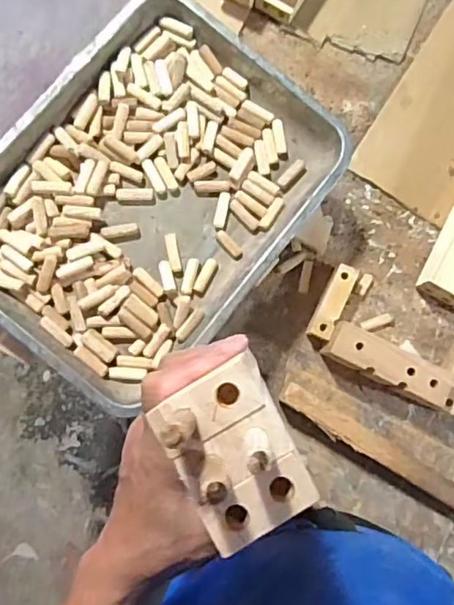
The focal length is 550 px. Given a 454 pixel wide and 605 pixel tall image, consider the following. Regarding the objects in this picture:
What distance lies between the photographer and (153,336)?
0.582 metres

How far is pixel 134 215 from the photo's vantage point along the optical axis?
0.604m

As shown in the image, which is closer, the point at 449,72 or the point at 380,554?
the point at 380,554

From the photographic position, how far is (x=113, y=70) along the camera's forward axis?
0.583 m

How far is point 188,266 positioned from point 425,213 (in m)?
0.332

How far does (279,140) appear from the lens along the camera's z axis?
24.37 inches

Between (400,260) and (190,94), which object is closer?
(190,94)

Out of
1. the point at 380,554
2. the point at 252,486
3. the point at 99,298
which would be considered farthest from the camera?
the point at 99,298

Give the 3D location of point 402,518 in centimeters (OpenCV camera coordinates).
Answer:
(21.0, 25.7, 67.9)

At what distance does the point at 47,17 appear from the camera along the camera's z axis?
1.464m

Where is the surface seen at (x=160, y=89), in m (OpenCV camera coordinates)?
(-0.074, -0.237, 0.597)

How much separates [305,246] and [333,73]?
24.2 centimetres

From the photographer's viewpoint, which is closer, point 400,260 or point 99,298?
point 99,298

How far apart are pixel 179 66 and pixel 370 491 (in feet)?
1.790

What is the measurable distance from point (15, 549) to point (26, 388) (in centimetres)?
36.8

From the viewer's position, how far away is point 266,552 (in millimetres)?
467

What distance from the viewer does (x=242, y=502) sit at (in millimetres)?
260

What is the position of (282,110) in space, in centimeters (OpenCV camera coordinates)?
(6.3, -22.0, 61.6)

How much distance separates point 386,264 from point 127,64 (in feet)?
1.303

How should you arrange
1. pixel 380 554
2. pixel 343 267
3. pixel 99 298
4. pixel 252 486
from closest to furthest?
pixel 252 486 < pixel 380 554 < pixel 99 298 < pixel 343 267

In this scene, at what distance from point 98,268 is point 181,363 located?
0.272 meters

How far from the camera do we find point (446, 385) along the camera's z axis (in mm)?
633

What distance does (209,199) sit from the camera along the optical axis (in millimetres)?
616
